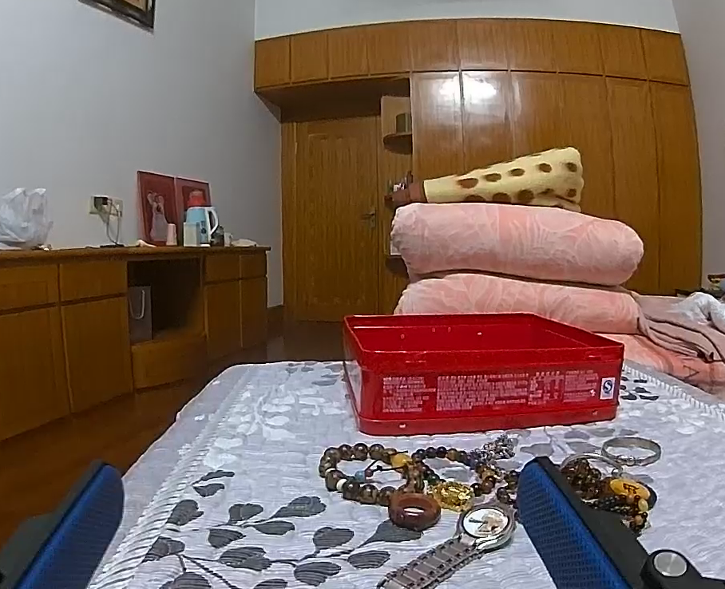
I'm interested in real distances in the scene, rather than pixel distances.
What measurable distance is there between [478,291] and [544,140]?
268.2cm

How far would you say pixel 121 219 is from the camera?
7.832 ft

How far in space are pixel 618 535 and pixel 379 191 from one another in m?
4.130

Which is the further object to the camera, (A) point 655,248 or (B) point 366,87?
(B) point 366,87

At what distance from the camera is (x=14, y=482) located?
1.095 metres

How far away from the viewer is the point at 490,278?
1.181 m

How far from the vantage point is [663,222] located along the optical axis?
10.435 ft

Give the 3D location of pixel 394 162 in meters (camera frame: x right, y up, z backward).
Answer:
(0.276, 1.114, -4.043)

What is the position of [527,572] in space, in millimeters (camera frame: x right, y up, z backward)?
(80, -129, -195)

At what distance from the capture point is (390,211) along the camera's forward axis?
409.5 cm

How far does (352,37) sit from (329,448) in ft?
12.969

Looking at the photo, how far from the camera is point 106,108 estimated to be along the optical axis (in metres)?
2.207

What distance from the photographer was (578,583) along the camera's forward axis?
0.075 m

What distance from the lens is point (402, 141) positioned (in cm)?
395.9

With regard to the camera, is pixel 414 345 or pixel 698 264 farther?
pixel 698 264

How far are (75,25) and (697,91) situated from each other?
4169mm

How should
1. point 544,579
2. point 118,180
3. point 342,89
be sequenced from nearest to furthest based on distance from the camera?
point 544,579 → point 118,180 → point 342,89

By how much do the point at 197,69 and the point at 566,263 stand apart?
289.9 centimetres

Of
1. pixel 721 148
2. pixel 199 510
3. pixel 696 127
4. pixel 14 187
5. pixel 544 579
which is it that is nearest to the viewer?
pixel 544 579

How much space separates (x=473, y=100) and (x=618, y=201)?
131.3cm

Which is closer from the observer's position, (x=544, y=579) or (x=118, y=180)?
(x=544, y=579)

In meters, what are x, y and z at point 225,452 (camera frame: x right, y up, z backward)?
(-0.099, -0.115, -0.334)

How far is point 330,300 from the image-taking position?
429.3 cm
